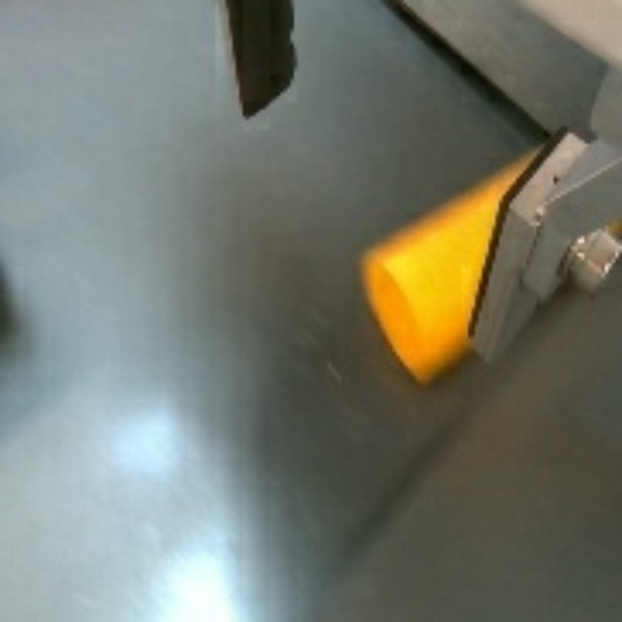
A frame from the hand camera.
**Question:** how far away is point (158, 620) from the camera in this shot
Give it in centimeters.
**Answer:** ~14.8 cm.

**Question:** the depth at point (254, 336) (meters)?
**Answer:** ~0.188 m.

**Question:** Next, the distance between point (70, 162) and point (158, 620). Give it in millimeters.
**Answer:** ~140 mm.

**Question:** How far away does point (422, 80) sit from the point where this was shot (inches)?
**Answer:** ~10.0 in.

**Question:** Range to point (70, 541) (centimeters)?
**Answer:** ~15.6 cm.

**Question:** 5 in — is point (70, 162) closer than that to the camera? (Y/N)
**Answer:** N.

